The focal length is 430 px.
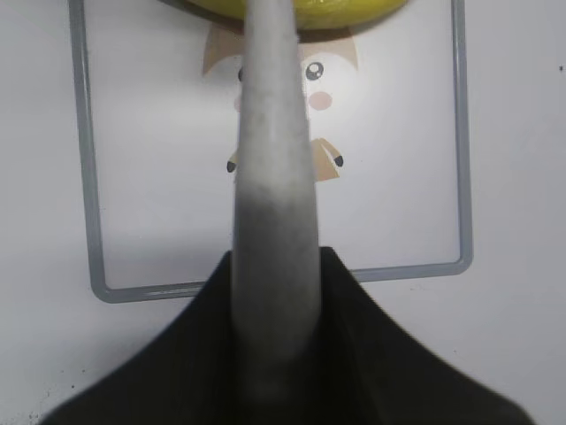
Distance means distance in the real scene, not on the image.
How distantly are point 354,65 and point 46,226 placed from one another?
199mm

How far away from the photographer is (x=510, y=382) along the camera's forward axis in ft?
0.905

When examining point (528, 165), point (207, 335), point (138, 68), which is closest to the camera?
point (207, 335)

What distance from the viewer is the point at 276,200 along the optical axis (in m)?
0.086

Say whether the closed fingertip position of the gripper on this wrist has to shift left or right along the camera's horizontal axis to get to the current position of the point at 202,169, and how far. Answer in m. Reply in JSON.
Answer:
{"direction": "left", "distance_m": 0.046}

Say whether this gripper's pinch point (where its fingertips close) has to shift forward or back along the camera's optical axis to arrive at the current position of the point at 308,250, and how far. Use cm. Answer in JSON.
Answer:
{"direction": "back", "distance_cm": 3.3}

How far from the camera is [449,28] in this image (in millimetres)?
254

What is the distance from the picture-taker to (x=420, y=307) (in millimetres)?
269

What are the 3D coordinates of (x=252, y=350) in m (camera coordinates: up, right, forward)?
(-0.031, -0.006, 0.087)

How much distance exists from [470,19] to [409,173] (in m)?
0.095

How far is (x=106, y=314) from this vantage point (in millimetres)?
256

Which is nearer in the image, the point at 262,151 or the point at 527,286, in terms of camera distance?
the point at 262,151

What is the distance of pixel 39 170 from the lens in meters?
0.247

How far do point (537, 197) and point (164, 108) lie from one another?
9.00 inches

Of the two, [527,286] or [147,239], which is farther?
[527,286]

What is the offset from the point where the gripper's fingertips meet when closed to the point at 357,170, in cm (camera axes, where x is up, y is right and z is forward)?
(4.1, 4.4, 13.4)

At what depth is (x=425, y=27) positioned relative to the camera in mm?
253

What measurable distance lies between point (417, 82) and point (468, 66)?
0.104ft

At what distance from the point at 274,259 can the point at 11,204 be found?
221 mm

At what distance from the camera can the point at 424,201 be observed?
0.852 ft

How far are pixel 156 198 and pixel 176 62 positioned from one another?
0.077 meters

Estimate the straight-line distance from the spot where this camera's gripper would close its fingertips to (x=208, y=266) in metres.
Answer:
0.140

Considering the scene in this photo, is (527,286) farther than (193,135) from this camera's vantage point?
Yes

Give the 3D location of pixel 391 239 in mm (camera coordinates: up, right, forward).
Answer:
(-26, 64, 260)

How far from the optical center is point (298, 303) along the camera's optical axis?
87 millimetres

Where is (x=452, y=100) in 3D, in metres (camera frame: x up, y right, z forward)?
(0.056, 0.099, 0.257)

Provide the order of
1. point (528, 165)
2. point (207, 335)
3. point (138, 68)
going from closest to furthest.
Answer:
1. point (207, 335)
2. point (138, 68)
3. point (528, 165)
